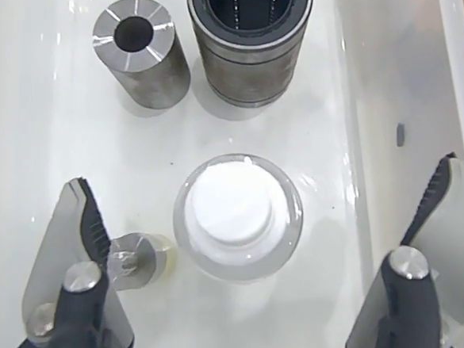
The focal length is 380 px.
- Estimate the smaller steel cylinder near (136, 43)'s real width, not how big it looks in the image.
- 34mm
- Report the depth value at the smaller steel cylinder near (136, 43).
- 178mm
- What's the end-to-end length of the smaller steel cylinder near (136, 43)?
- 56mm
